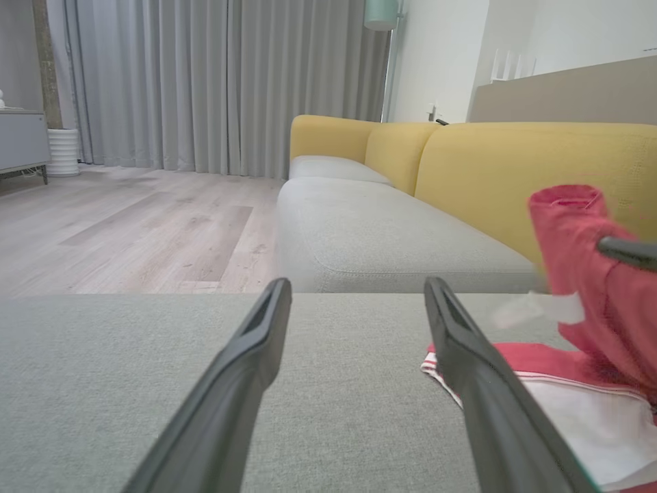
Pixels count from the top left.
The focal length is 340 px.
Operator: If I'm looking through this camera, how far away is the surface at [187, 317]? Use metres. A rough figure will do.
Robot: 0.4m
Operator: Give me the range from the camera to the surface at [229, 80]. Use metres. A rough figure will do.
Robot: 3.4m
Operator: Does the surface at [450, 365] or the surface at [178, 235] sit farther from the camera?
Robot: the surface at [178, 235]
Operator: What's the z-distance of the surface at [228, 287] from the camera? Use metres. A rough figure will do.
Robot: 1.2m
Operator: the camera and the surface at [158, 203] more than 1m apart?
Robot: yes
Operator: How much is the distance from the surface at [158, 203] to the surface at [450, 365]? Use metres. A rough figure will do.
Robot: 2.5m
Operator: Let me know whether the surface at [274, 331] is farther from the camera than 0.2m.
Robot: no
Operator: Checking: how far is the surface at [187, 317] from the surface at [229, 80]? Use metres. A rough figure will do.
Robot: 3.5m
